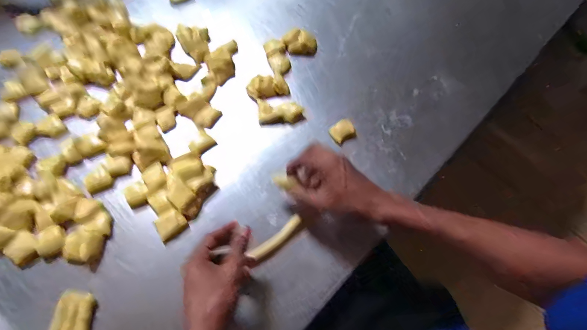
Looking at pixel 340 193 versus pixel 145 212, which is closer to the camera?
pixel 340 193

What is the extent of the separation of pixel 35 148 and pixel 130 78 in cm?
19.9

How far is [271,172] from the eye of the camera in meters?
0.533

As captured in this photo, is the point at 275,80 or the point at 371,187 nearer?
the point at 371,187

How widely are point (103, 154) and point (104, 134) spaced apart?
0.127ft

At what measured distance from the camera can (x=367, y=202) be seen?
1.310ft

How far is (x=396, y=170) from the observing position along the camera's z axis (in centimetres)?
55.0

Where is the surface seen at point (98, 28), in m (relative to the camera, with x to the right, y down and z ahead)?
(-0.398, -0.279, 0.648)

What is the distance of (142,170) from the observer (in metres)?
0.531

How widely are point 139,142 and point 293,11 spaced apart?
0.443 m

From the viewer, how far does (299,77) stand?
63.4 cm

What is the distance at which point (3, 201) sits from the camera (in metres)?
0.485

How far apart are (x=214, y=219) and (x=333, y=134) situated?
24.8 cm

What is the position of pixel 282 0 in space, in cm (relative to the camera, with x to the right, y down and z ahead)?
(-2.6, -37.4, 72.2)

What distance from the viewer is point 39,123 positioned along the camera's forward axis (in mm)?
557

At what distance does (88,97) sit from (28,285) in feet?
1.076

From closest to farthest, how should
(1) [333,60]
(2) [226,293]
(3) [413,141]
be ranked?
(2) [226,293]
(3) [413,141]
(1) [333,60]

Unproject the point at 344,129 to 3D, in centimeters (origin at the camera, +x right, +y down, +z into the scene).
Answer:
(9.0, -6.3, 55.7)

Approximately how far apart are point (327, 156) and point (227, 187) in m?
0.191

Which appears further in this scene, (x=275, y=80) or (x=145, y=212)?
(x=275, y=80)

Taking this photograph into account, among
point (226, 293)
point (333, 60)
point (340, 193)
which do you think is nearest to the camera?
point (226, 293)

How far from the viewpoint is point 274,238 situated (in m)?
0.481

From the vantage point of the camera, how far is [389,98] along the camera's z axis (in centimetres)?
60.4
